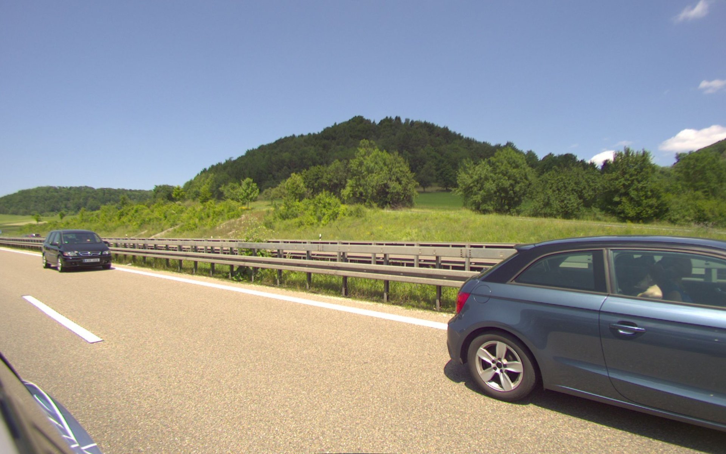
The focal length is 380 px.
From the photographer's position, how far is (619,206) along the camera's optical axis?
50804 mm

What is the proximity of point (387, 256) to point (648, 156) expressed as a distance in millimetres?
57050

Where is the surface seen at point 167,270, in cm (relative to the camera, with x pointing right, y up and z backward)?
(-812, -186, -1613)

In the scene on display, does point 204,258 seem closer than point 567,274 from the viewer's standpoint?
No

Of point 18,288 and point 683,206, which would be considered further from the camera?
point 683,206

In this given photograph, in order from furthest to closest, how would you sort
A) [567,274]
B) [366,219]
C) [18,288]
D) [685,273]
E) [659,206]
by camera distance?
[659,206] > [366,219] > [18,288] > [567,274] > [685,273]

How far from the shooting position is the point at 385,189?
63.5 meters

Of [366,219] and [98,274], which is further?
[366,219]

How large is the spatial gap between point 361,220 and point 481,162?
27.5m

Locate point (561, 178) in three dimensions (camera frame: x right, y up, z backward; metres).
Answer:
(29.66, 6.71, -54.76)

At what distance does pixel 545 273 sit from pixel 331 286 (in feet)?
23.4

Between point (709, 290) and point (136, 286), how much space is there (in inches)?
464

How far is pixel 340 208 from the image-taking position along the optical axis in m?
48.6

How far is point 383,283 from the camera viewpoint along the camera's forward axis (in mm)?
9319

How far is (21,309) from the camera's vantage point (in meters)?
7.53

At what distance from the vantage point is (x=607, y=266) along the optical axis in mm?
3570

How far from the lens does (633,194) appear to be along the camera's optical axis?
4979 centimetres

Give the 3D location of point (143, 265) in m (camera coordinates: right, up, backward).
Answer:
(-10.16, -1.81, -17.91)

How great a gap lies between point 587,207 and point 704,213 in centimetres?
1288

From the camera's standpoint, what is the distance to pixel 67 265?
582 inches

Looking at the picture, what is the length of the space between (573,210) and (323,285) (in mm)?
51188

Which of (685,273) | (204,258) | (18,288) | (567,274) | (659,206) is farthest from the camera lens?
(659,206)

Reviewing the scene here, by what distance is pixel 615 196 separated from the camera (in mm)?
51192
